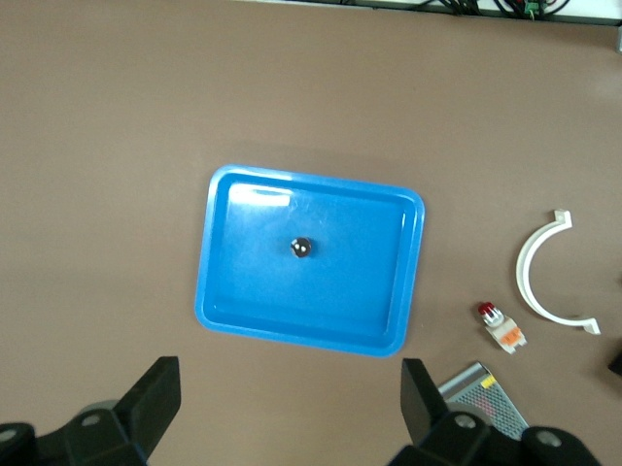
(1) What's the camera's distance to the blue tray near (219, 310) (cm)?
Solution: roughly 62.2 cm
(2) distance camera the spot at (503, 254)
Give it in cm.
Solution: roughly 60.0 cm
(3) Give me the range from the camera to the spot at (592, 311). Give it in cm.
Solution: roughly 59.8 cm
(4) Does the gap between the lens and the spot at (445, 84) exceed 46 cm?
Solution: yes
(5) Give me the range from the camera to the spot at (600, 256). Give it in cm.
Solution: roughly 59.3 cm
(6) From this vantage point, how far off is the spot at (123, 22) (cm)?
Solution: roughly 60.9 cm
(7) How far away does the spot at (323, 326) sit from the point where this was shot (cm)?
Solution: roughly 61.8 cm
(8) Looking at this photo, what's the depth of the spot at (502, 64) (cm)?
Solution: roughly 58.6 cm
